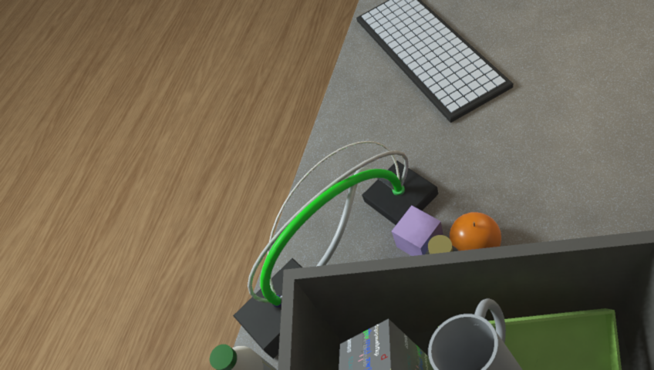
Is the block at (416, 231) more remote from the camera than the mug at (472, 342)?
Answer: yes
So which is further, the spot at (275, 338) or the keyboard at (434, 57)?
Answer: the keyboard at (434, 57)
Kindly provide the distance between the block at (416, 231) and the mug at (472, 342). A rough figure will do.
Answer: around 26 centimetres
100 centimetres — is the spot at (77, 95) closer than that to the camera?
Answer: no
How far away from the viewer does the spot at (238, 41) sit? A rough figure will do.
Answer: around 255 centimetres
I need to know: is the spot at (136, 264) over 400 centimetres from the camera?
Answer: no
